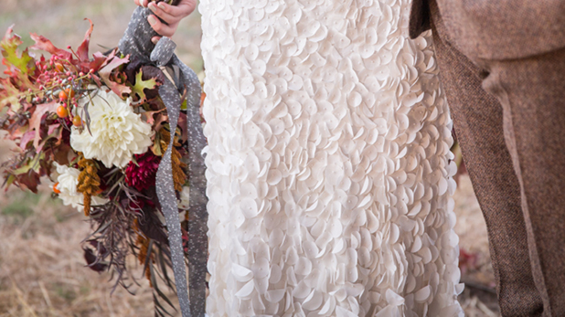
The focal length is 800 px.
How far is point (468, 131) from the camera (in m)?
0.988
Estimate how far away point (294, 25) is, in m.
1.011
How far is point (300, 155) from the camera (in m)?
1.026
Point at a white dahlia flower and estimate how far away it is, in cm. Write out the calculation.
Position in the image: (111, 131)
Edge pixels: (89, 109), (142, 153)
Size in pixels = √((142 − 89)² + (153 − 109)²) = 69 px
True size ≈ 9.5 cm
Distance from the camera = focal length × true size / size in pixels = 800 × 9.5 / 69 = 110.1 cm
